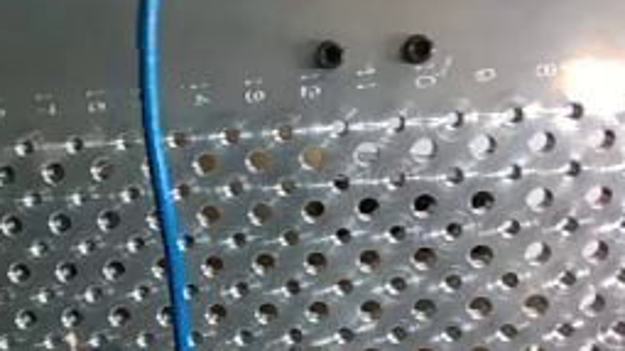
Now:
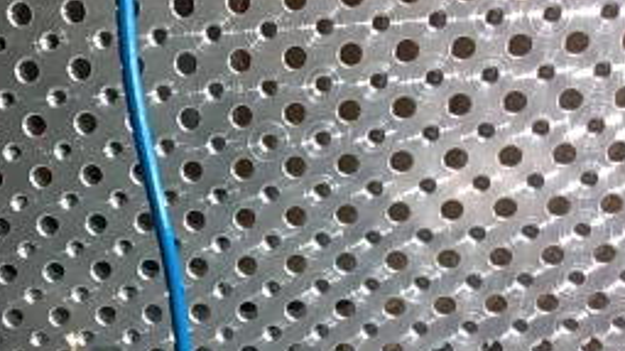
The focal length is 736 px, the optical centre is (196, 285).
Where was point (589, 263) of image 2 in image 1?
out of view
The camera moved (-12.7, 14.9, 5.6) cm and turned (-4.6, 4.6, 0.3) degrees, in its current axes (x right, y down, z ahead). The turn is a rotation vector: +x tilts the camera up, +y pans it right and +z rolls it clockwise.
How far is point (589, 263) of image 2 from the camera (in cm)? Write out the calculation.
In image 1: out of view, so can't triangulate
Estimated depth ≈ 29.3 cm
